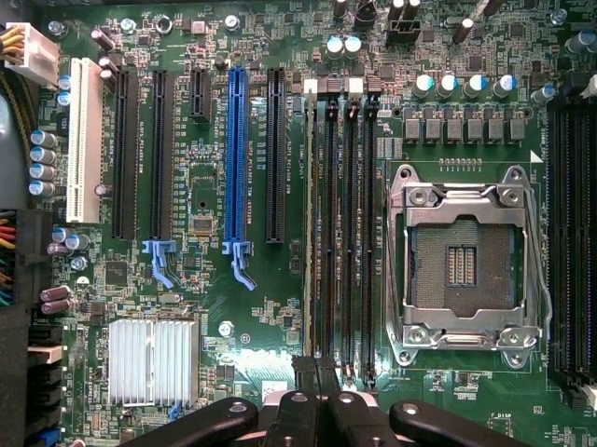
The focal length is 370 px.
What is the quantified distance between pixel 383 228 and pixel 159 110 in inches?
5.37

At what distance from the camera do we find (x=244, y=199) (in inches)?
7.75

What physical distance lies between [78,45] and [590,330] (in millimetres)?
314

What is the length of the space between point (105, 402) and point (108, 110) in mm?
162

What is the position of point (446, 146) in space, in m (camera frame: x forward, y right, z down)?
(0.192, 0.078, -0.043)

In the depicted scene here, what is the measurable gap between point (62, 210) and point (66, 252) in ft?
0.076

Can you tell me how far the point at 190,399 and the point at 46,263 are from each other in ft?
0.353

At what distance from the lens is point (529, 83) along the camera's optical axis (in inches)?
7.51

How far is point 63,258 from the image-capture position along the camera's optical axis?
20.3 cm

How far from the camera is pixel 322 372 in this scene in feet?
0.398

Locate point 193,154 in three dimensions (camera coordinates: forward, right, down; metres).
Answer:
(0.201, -0.057, -0.040)

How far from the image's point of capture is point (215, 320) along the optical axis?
197 millimetres

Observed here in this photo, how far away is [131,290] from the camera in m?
0.201

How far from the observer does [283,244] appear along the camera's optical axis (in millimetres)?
196

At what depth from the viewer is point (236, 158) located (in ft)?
0.637

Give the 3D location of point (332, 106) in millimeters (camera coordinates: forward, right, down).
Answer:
(183, 17, -61)

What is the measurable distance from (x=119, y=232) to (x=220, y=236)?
0.052 metres

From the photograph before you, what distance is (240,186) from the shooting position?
0.191 meters
